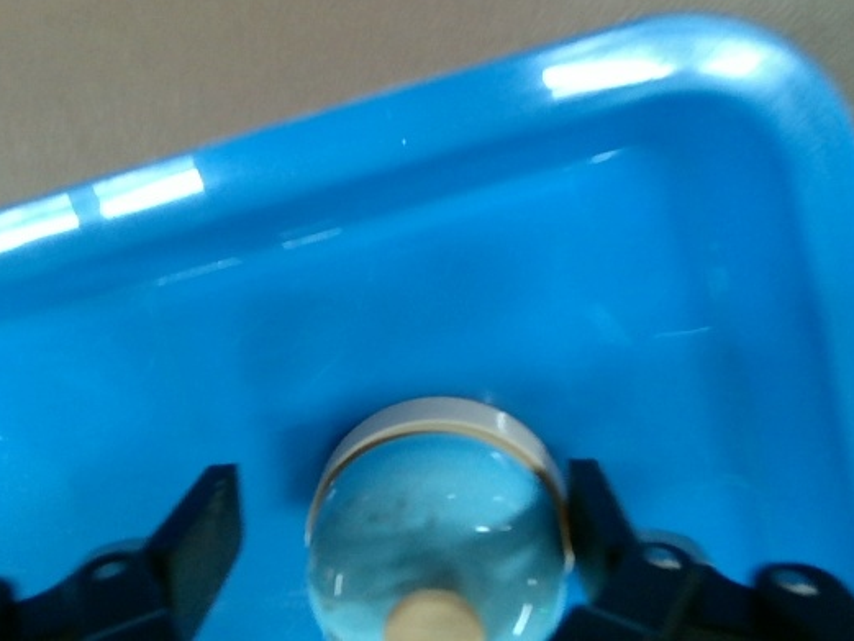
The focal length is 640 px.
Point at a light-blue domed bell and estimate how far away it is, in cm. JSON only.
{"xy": [438, 527], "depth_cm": 11.9}
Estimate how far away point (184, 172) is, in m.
0.120
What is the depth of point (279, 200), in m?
0.125
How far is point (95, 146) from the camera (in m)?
0.155
